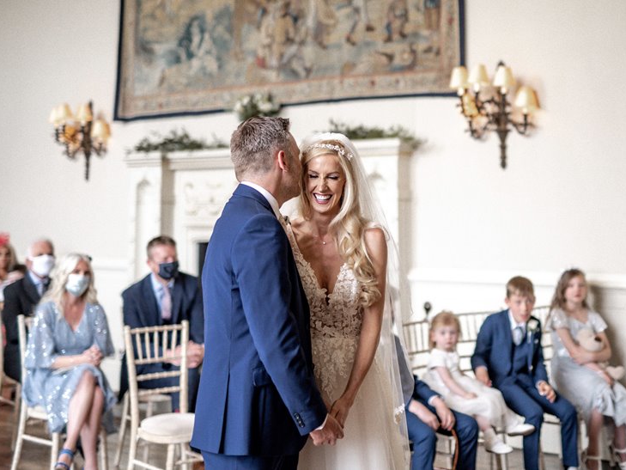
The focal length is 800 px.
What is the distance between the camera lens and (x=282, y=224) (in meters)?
2.75

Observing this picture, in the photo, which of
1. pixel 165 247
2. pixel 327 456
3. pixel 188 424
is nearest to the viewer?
pixel 327 456

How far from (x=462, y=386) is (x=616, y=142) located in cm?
241

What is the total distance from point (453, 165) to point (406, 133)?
496mm

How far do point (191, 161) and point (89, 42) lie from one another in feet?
7.50

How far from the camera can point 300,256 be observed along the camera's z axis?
9.43 ft

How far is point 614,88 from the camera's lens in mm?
6051

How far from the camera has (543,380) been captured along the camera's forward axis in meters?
5.27

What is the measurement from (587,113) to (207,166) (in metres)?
3.55

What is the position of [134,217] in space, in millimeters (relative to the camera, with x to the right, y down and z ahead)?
(-1818, -175, 8105)

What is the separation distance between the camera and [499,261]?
6.49 m

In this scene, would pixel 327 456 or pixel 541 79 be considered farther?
pixel 541 79

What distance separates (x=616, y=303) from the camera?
5981 mm

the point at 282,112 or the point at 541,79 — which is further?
the point at 282,112

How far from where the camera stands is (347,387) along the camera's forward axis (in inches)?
112

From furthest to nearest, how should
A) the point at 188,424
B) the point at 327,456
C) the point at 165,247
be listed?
the point at 165,247
the point at 188,424
the point at 327,456

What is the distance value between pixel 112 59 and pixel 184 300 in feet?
12.8

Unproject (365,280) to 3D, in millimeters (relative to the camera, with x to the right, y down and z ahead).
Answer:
(188, 163, 2859)

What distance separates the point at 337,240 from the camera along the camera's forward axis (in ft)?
9.71

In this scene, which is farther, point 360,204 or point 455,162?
point 455,162

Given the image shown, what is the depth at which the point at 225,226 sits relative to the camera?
2520 mm

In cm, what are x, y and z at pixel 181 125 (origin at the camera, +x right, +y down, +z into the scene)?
(-135, -113, 820)

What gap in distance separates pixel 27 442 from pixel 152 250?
1.97 metres
